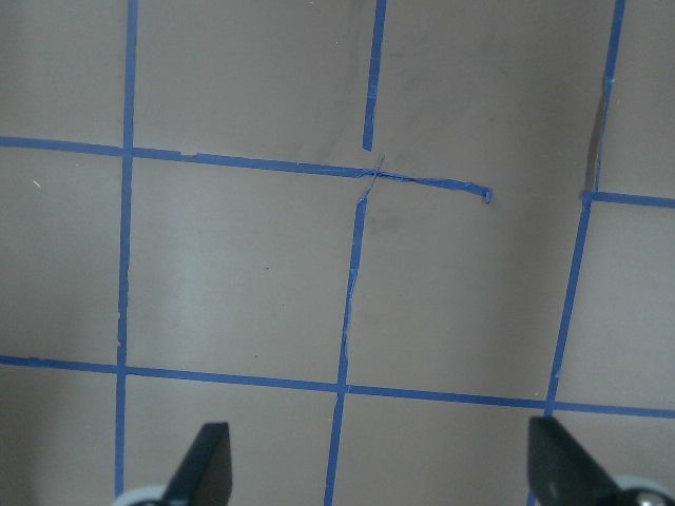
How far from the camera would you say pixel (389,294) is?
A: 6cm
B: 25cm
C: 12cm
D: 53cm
D
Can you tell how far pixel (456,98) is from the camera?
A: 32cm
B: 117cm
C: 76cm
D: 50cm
D
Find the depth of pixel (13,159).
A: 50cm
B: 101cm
A
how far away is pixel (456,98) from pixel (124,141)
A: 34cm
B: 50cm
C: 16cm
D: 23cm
A
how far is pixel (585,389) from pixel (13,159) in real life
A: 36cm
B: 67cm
B
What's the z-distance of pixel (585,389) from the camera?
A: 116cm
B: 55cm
B
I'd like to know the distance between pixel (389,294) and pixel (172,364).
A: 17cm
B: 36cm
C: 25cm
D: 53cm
C
